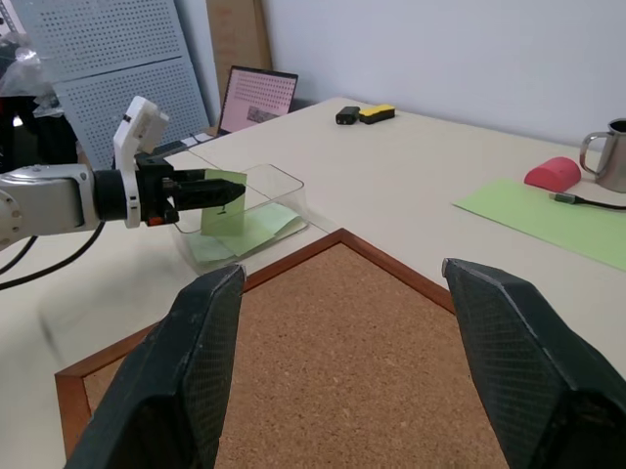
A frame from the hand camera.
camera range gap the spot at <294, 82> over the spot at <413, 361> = 67.3 cm
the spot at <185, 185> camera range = 37.5 cm
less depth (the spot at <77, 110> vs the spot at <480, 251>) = the spot at <480, 251>
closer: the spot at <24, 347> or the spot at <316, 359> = the spot at <316, 359>
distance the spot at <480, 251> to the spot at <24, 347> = 44.4 cm
